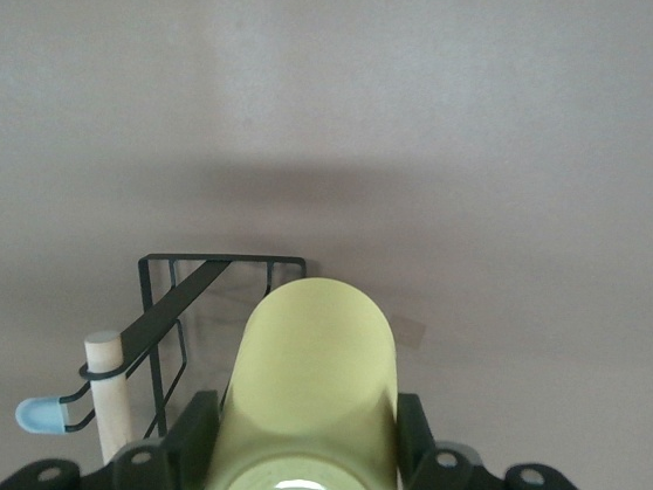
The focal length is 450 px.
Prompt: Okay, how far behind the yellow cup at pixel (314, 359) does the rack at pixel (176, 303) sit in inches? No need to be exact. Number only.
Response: 4

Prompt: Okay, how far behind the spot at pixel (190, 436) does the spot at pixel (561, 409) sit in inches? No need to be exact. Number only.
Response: 9

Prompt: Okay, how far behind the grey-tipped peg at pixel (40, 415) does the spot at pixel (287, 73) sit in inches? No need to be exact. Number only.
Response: 4

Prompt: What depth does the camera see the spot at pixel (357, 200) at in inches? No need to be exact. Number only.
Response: 13

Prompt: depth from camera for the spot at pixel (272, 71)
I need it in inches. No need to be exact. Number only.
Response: 13

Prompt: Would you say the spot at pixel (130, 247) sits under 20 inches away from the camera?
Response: yes

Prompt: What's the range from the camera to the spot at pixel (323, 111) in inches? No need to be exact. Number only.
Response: 13

